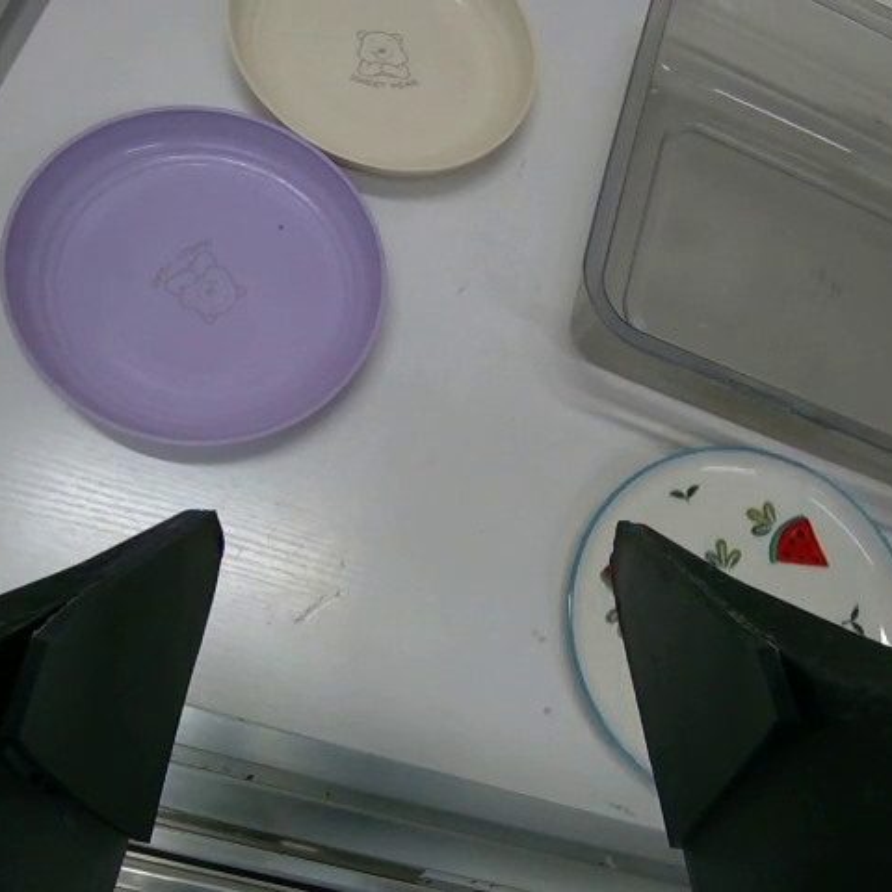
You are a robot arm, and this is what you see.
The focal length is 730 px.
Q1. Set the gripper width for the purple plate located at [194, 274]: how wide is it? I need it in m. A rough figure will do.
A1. 0.20 metres

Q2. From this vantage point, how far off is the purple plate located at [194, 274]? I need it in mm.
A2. 409 millimetres

